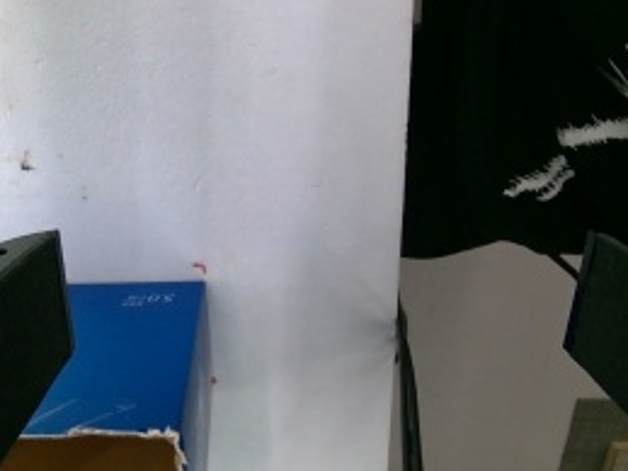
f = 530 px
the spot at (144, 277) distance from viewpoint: 0.37 metres.
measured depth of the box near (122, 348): 0.29 metres.
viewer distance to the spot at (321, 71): 0.35 metres.
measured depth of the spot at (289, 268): 0.39 metres.
